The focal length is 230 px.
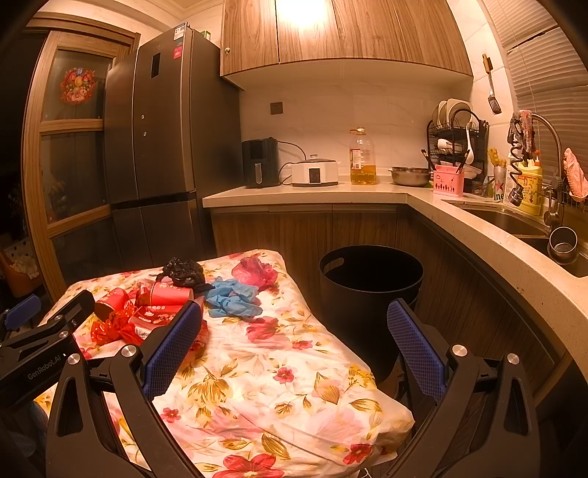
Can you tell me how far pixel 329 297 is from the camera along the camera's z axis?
0.424 meters

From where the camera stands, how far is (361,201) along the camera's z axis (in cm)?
96.2

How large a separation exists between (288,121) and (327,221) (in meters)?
0.866

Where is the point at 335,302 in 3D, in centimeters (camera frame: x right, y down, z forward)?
(8.1, 11.6, 41.2)

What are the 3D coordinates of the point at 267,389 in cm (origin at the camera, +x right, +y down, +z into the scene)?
(-3.6, 21.4, 27.5)

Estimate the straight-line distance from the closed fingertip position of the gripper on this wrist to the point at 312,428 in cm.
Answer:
21.6

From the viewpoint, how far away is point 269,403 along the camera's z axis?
25.2cm

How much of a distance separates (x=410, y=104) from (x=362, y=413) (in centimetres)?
170.6

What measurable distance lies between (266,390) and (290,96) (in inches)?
64.97

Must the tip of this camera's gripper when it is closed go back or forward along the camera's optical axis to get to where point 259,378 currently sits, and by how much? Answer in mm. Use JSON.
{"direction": "forward", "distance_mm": 164}

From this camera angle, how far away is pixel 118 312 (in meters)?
0.319

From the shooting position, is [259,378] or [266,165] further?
[266,165]

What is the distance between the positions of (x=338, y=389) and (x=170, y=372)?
27.2 cm

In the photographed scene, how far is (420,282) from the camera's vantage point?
1.254ft

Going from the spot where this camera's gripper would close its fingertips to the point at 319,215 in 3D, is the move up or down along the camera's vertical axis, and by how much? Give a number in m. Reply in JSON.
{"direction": "up", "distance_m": 0.151}

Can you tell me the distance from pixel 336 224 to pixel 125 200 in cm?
121.2

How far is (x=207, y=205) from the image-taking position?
1.104 m

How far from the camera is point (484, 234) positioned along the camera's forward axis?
0.334m

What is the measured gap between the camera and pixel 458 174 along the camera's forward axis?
792mm

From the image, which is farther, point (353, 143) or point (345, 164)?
point (345, 164)

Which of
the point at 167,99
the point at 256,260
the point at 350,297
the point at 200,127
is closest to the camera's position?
the point at 350,297

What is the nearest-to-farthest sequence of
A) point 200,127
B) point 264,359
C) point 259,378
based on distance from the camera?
1. point 259,378
2. point 264,359
3. point 200,127

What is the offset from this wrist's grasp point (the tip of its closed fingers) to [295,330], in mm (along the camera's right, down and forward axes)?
(5, 127, 262)

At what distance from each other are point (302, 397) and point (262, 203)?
2.962 feet

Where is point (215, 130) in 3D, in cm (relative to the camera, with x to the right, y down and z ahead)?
(-45.2, -64.5, 117.2)

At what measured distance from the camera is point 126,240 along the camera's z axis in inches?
46.29

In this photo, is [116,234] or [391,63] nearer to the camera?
[391,63]
